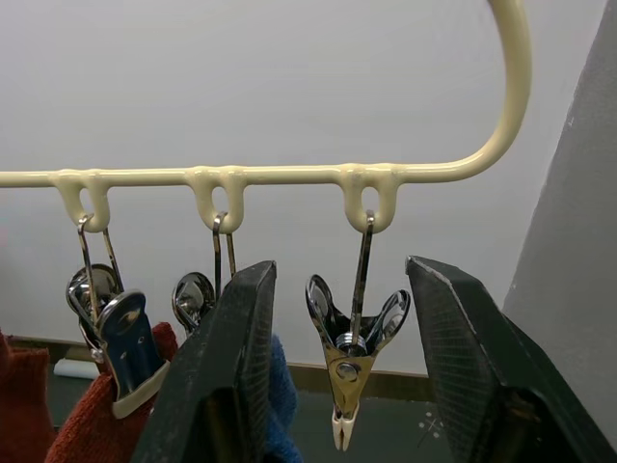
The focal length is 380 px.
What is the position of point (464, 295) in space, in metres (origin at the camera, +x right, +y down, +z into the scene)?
(0.031, 0.013, 0.075)

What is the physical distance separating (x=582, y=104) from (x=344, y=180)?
2.396 ft

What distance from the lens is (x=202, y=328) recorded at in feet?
0.235

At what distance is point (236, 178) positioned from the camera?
5.13 inches

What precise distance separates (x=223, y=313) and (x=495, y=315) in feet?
0.171

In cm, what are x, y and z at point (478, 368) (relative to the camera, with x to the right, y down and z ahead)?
(3.0, 2.4, 6.5)

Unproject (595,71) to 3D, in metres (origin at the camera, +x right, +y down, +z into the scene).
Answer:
(0.470, -0.260, 0.607)

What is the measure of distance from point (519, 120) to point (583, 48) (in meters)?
0.704

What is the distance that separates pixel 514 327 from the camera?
0.069 metres

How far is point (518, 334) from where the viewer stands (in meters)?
0.067

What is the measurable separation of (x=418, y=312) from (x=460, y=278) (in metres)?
0.025

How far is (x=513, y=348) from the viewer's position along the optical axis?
0.213 ft

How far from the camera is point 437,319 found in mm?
85

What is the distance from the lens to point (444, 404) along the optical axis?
0.257 ft

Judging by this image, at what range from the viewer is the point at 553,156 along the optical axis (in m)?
0.720

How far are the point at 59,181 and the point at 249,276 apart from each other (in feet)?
0.405

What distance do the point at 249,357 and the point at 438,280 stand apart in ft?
0.148

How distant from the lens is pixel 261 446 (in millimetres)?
75
